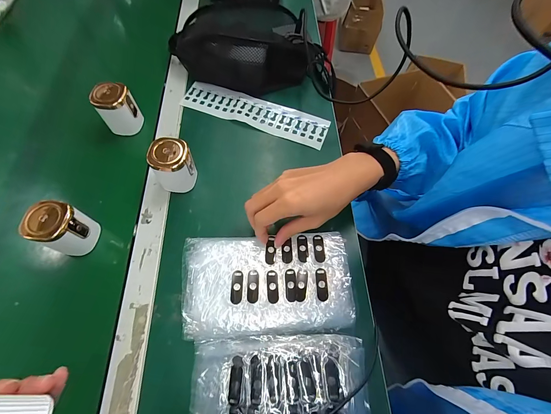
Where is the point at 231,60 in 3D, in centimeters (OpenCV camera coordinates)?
(-8.7, -28.9, 51.6)

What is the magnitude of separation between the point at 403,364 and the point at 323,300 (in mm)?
209

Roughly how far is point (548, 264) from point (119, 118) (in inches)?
22.80

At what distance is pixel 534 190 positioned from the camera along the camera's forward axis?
0.704 ft

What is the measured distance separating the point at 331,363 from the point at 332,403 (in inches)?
1.58

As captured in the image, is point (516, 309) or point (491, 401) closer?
point (491, 401)

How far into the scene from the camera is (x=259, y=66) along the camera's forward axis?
0.53m

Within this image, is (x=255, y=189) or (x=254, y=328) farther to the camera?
(x=255, y=189)

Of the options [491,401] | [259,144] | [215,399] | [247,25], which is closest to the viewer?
[491,401]

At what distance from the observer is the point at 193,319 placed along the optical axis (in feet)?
1.06

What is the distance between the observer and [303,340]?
1.075 feet

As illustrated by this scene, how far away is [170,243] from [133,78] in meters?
1.02

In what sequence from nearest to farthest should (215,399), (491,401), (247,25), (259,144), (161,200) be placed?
(491,401) < (215,399) < (161,200) < (259,144) < (247,25)

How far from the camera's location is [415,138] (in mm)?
341

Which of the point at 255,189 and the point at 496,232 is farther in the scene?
the point at 255,189

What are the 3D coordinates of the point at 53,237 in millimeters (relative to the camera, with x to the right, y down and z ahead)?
(-276, 38, 325)

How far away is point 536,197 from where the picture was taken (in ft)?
0.71

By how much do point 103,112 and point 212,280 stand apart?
0.34 meters

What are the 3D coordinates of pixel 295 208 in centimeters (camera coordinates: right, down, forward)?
(2.4, 0.2, 30.5)

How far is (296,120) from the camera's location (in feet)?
1.66

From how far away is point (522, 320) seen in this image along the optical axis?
226 millimetres

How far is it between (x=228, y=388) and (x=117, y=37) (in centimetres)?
119.4

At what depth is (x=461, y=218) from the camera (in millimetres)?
268
